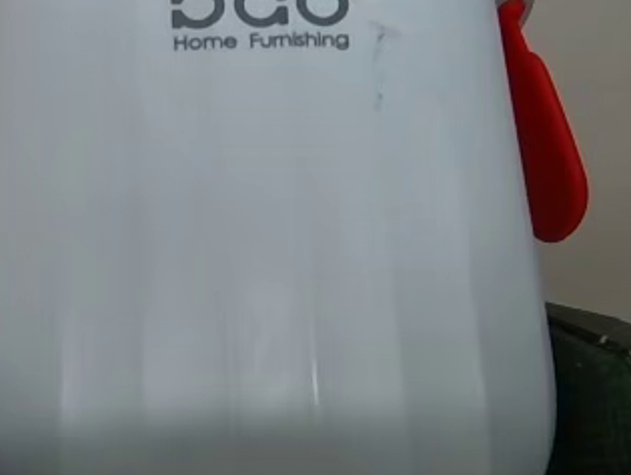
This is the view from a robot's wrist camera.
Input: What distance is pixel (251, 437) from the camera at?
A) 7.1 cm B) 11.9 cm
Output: A
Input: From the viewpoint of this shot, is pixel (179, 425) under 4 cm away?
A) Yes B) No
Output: B
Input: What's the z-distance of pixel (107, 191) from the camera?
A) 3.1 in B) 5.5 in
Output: A
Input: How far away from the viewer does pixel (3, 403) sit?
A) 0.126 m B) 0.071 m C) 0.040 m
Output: B
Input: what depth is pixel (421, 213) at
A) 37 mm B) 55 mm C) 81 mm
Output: C
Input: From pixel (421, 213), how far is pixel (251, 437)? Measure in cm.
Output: 2.8 cm
